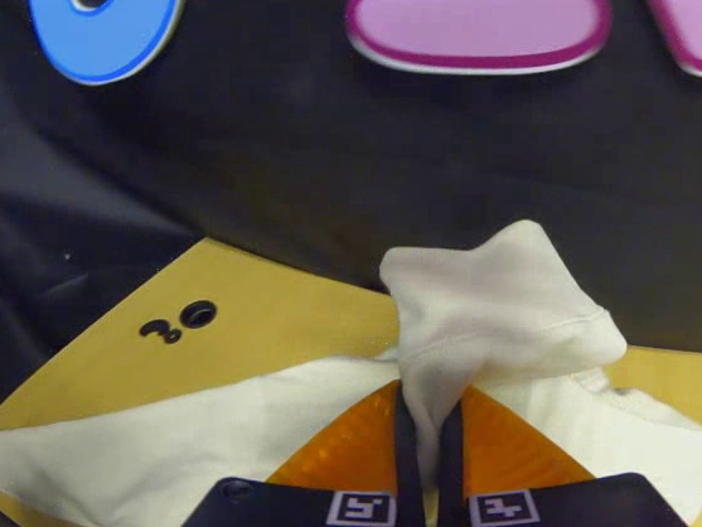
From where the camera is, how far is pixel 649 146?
162mm

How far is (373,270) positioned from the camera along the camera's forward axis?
0.430 m

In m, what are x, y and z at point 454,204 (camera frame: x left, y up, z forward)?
(-0.072, 0.046, 0.273)

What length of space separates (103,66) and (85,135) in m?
0.193

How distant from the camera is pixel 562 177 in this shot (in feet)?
0.683

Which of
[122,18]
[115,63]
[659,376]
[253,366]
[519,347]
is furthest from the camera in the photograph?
[253,366]

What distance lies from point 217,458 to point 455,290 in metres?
0.301

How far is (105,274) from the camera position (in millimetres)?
678

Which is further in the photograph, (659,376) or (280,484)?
(659,376)

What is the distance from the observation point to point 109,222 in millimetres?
638

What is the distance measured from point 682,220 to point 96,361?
0.643 meters

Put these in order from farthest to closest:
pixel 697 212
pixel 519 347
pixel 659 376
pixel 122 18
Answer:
pixel 659 376, pixel 122 18, pixel 697 212, pixel 519 347

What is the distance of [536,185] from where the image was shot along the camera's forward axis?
22.4 centimetres

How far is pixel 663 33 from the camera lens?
10.4 centimetres

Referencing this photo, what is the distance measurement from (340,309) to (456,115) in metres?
0.336

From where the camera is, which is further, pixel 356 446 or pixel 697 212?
pixel 697 212

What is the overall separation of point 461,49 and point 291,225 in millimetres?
282

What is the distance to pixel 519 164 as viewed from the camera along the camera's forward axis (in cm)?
21.3

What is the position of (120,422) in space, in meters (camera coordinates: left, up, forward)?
(0.257, -0.206, 0.359)

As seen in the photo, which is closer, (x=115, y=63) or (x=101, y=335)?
(x=115, y=63)

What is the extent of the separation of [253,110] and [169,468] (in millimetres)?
367

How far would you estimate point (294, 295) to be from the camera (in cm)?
51.7

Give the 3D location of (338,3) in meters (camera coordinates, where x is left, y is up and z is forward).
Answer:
(0.012, 0.142, 0.160)
